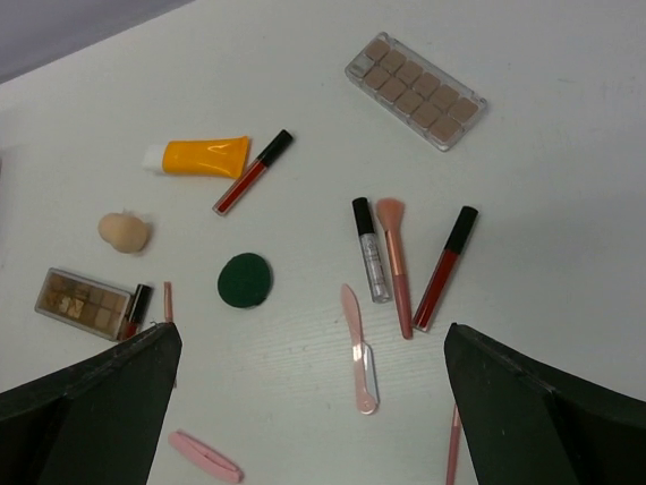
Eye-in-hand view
Q1. Along the approach direction, how far must the gripper still advance to reach the eyeshadow palette @ (415, 90) (inches)? Format: JSON
A1. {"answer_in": 11.4}

Q2. what sideways move puts the gripper in line with the eyeshadow palette @ (415, 90) (inches)? Format: JSON Positive means right.
A2. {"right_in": 3.6}

